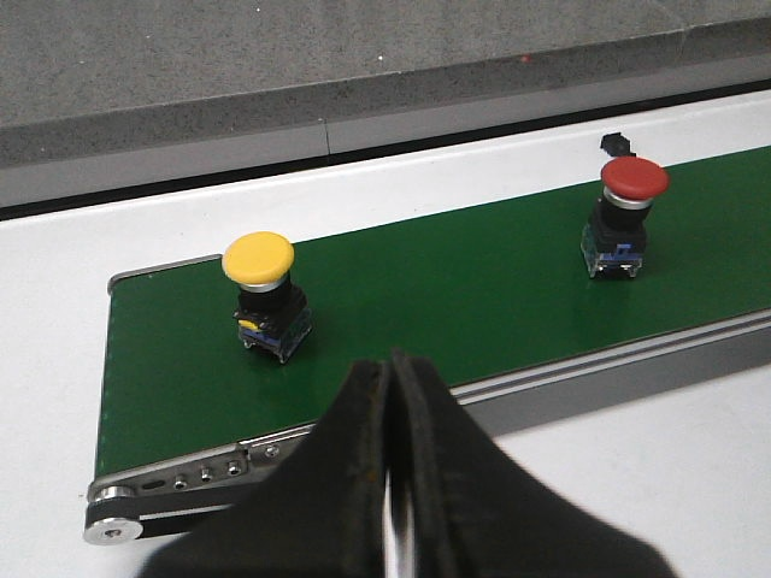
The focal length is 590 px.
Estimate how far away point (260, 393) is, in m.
0.344
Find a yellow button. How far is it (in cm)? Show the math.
Position in the image: (258, 258)
Edges: (223, 257), (293, 257)
Span in pixels = 293 − 223 = 70 px
Actual span ≈ 3.7 cm
Depth = focal length × actual span / span in pixels = 590 × 3.7 / 70 = 31.2 cm
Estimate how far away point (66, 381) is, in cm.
43.7
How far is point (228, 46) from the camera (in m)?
0.605
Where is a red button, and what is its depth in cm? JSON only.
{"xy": [633, 177], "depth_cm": 35.0}
